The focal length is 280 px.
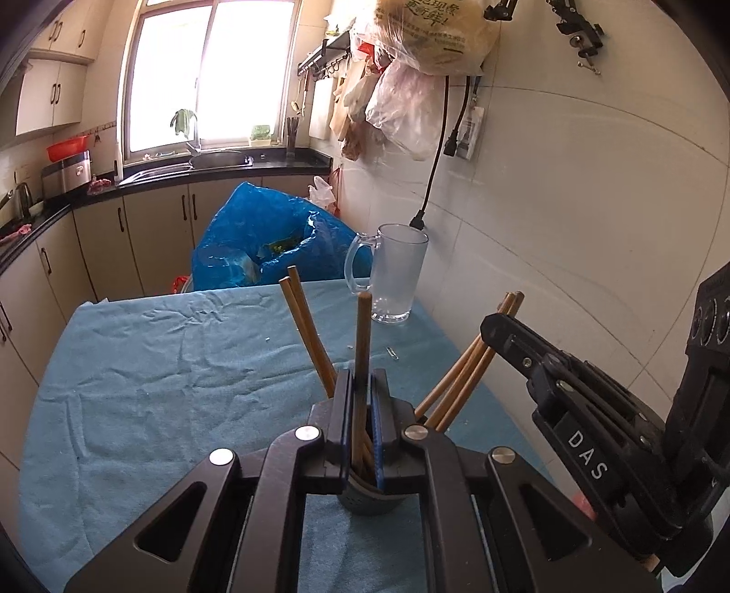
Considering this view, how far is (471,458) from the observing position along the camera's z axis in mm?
69

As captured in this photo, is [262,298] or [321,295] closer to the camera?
[262,298]

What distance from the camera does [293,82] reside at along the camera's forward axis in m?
1.314

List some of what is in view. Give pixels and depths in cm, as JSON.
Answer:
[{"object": "holder", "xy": [371, 501], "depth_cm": 18.2}]

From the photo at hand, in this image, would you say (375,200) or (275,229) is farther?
(375,200)

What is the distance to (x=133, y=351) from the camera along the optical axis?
0.312m

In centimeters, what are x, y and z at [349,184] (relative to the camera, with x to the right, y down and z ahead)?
(-5.5, -49.7, 107.3)

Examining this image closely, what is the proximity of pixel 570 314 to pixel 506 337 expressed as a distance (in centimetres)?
31.6

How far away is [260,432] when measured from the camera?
10.83 inches

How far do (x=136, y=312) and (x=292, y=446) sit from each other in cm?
48.8

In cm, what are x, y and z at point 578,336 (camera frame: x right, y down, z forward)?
(32.3, 4.7, 32.8)

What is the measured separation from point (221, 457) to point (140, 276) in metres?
1.623

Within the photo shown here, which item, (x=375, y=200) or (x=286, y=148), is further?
(x=286, y=148)

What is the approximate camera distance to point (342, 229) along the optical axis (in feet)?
2.376

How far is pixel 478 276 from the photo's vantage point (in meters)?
0.522

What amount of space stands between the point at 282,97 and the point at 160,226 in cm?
111.5

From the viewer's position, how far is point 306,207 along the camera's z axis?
729 mm

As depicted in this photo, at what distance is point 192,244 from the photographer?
1.213 metres
